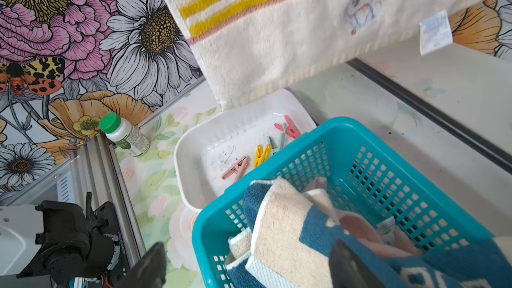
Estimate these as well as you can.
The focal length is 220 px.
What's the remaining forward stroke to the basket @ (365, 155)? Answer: 18.7 centimeters.
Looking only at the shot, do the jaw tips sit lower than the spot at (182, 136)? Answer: Yes.
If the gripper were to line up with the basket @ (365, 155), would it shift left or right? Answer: Right.
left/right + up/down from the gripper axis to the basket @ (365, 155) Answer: Right: 15.5 centimeters, then down: 8.2 centimeters.
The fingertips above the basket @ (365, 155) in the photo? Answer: No.
